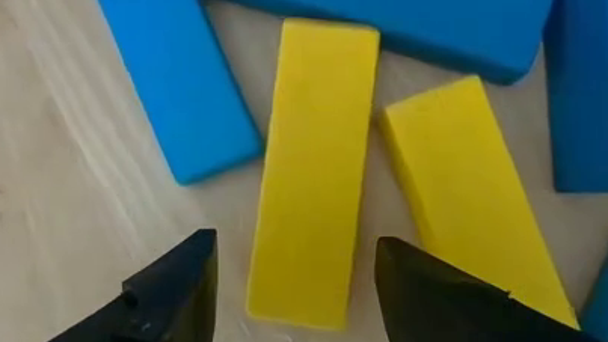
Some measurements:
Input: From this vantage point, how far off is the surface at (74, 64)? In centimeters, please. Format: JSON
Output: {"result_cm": 13.4}
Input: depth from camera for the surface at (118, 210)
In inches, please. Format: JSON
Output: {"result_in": 5.2}
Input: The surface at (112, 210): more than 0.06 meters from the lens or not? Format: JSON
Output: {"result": true}
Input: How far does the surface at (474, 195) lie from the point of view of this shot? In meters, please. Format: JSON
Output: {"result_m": 0.119}
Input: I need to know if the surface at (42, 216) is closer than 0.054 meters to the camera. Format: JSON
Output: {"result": false}
